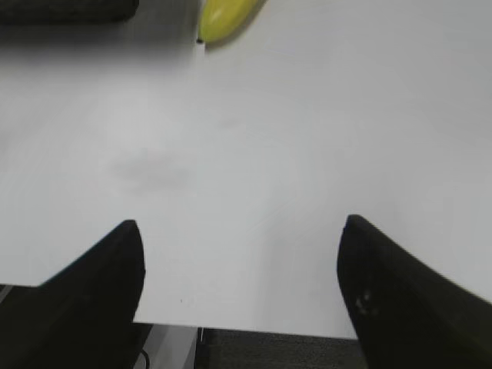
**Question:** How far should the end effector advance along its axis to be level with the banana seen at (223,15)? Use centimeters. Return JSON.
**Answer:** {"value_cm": 23.4}

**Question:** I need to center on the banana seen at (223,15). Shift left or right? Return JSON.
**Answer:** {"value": "left"}

